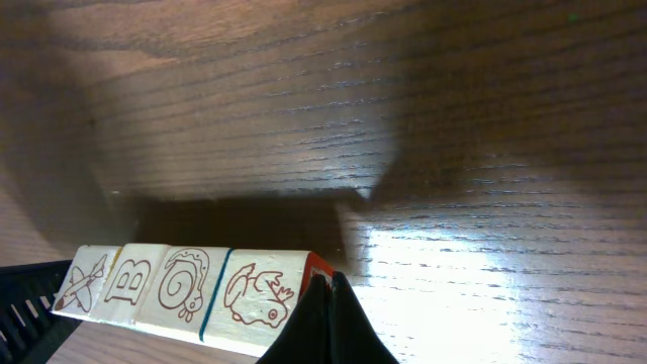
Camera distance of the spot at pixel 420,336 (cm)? approximately 12.0 cm
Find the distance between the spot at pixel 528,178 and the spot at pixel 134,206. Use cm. approximately 16.4 cm
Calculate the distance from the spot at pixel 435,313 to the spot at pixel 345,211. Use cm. approximately 4.8 cm
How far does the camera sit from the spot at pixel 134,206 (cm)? approximately 15.9 cm
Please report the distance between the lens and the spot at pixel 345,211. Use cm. approximately 11.6 cm
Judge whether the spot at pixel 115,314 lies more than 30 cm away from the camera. no
